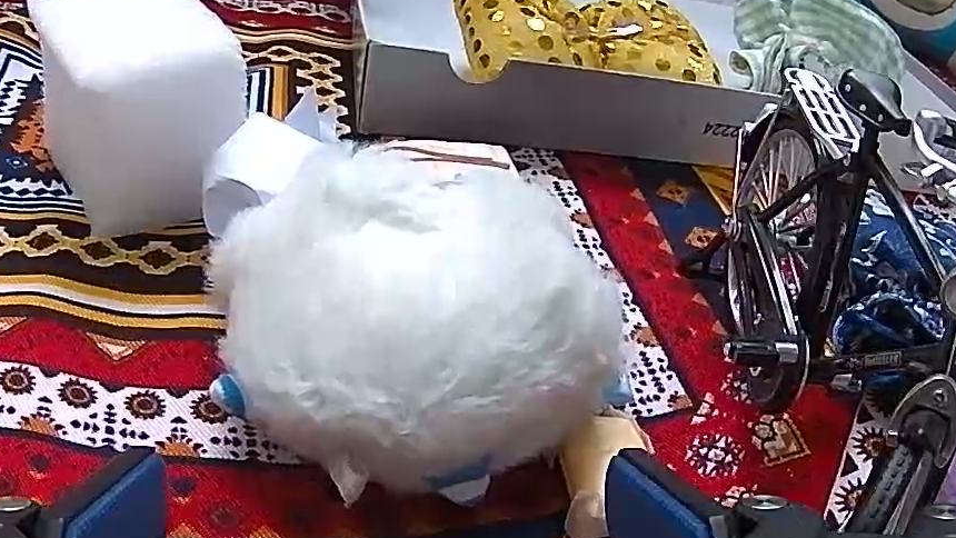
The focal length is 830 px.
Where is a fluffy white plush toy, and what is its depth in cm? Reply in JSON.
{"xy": [425, 327], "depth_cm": 15.8}
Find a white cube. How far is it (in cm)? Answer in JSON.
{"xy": [147, 77], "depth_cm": 20.3}
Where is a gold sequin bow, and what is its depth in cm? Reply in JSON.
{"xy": [510, 17], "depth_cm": 29.4}
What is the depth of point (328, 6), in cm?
38.6
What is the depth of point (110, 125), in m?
0.205
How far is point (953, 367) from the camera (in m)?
0.122
